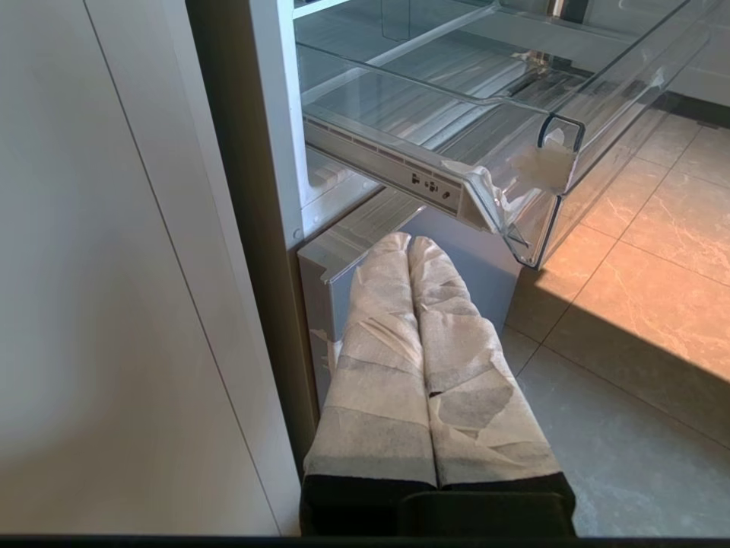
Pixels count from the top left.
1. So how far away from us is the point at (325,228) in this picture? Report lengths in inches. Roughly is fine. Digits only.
22
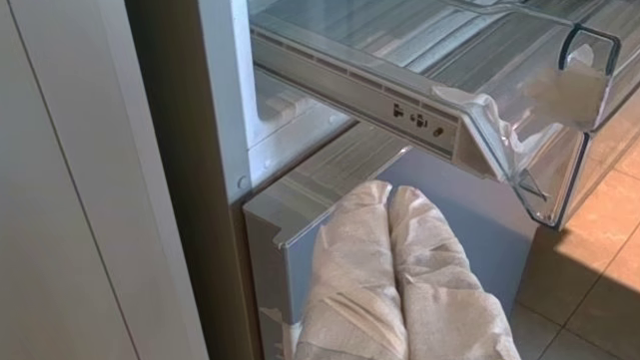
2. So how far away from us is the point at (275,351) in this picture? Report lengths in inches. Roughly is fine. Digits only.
24
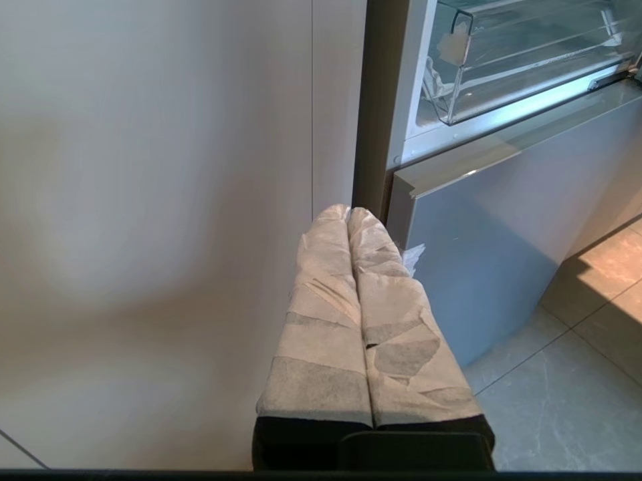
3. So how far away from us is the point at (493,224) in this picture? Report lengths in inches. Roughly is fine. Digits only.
29
